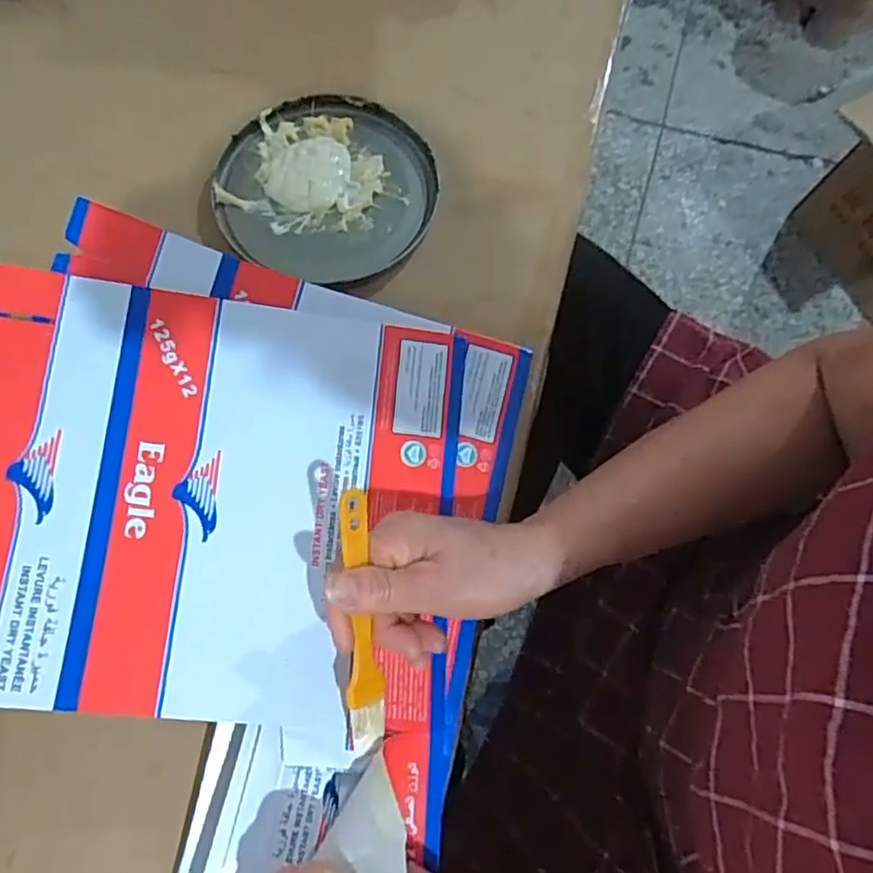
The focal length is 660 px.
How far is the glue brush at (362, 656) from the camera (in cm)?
33.0
